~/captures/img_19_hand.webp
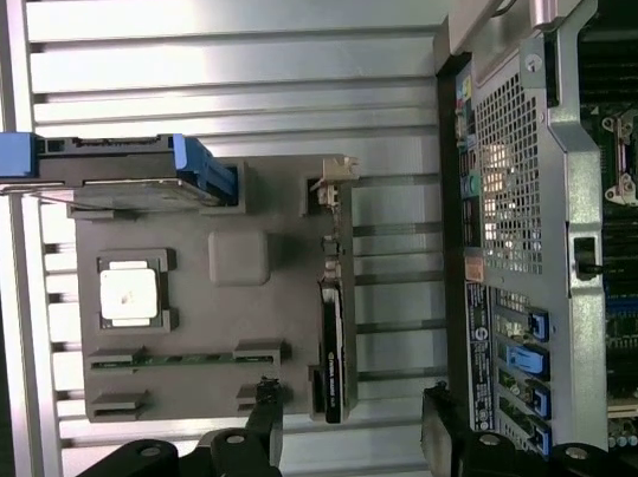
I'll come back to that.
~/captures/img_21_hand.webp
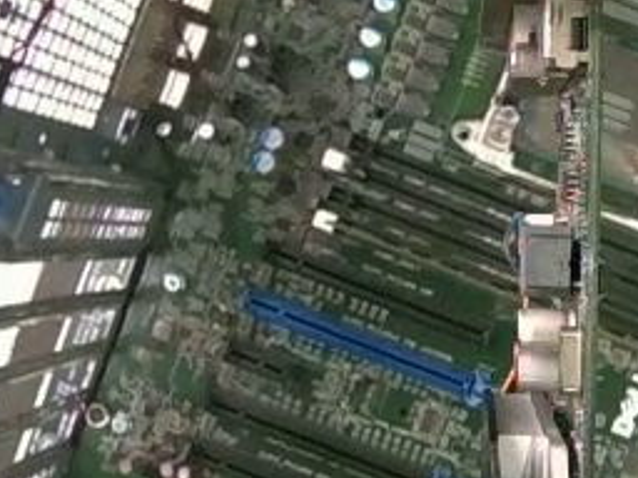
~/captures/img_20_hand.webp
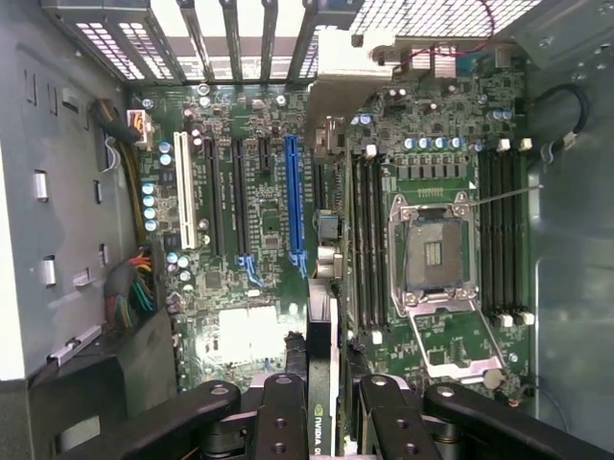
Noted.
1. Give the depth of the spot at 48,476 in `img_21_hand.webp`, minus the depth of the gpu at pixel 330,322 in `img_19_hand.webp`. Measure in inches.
3.4 inches.
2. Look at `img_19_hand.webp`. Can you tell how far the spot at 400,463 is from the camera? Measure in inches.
14.8 inches.
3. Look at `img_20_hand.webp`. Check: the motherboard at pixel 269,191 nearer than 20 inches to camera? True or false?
True.
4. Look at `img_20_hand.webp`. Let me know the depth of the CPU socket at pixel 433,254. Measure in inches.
12.5 inches.
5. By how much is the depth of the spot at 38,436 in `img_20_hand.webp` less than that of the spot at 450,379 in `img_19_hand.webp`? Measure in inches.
8.4 inches.
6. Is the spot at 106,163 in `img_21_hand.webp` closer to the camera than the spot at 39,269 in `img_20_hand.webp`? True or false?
False.
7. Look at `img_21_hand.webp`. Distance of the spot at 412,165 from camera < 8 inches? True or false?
False.
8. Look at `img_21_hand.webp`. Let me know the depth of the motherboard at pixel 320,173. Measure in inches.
14.8 inches.
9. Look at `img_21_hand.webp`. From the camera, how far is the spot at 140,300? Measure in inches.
15.4 inches.
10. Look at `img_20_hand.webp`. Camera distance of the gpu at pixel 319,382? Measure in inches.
5.2 inches.
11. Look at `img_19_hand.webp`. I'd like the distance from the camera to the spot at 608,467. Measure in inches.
3.4 inches.
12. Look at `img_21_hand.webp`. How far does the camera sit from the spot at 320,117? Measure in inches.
14.9 inches.
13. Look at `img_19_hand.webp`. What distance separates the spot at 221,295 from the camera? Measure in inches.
14.7 inches.
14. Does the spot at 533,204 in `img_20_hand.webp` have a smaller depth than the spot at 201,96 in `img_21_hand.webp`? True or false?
True.
